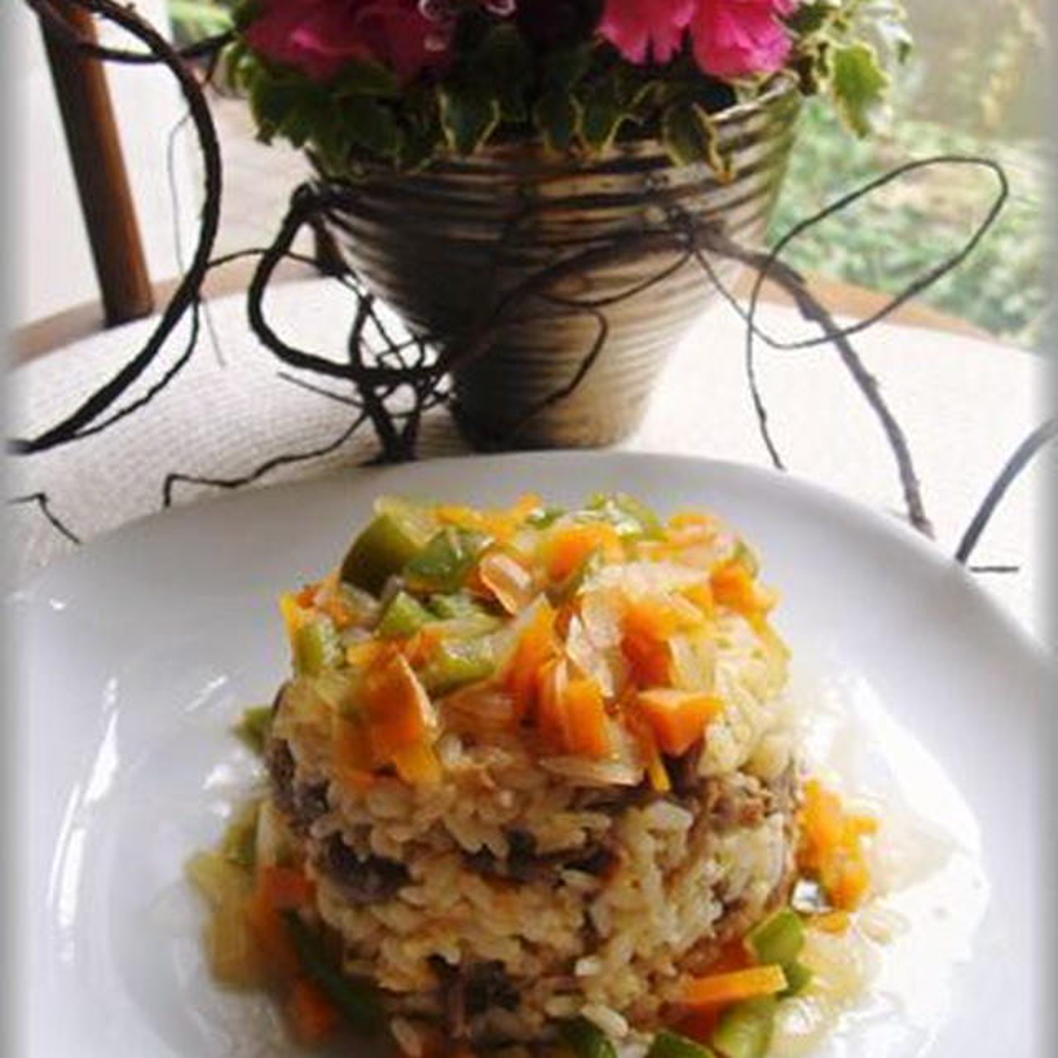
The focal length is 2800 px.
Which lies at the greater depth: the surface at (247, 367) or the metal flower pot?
the surface at (247, 367)
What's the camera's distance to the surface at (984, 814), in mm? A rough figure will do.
795mm
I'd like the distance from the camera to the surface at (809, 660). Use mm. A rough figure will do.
857mm
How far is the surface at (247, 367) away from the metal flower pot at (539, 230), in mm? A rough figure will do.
199mm
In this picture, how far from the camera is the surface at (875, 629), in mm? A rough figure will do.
860mm
